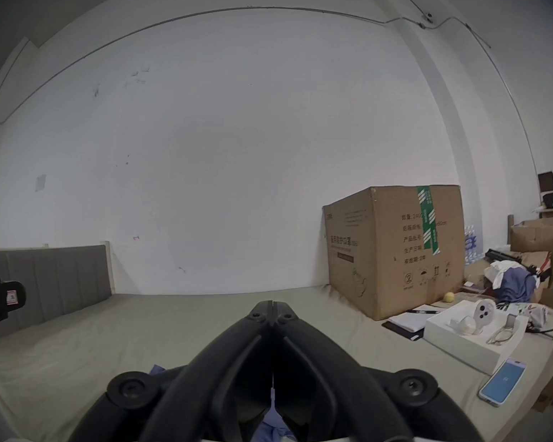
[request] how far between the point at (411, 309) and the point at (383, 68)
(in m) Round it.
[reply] 2.00 meters.
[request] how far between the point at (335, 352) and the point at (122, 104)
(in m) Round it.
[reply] 2.04 meters.
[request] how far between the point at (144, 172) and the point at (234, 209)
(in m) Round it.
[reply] 0.71 meters.
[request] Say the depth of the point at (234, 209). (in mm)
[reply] 1239 millimeters.
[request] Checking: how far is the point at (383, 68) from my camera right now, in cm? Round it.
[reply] 140 centimeters.
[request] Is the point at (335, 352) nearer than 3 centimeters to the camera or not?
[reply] No.
